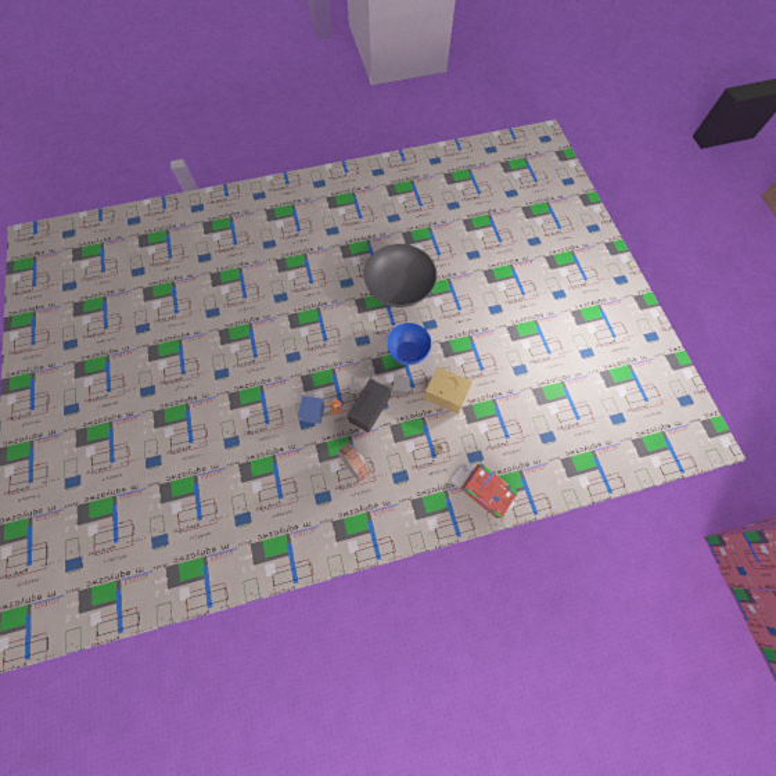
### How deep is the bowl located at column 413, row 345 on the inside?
~5.1 centimeters.

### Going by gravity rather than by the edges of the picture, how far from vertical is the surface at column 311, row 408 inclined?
~89 degrees.

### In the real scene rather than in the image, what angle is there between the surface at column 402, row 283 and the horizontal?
~0 degrees.

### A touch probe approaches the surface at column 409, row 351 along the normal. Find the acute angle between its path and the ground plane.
~89 degrees.

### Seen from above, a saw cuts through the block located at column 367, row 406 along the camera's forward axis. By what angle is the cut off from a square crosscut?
~61 degrees.

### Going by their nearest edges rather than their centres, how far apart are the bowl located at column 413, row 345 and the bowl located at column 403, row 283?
~5.2 centimeters.

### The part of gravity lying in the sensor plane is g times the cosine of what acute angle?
~68 degrees.

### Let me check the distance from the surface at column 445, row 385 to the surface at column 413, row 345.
~15.5 centimeters.

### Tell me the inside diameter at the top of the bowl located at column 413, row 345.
~10.7 centimeters.

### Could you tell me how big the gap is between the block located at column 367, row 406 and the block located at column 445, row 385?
~8.1 centimeters.

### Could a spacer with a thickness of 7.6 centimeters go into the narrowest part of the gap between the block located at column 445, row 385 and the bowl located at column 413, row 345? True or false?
False.

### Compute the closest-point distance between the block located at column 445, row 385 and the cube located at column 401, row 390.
~3.9 centimeters.

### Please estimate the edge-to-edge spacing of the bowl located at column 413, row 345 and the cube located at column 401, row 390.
~3.1 centimeters.

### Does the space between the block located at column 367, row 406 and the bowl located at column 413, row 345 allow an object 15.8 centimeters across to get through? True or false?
False.

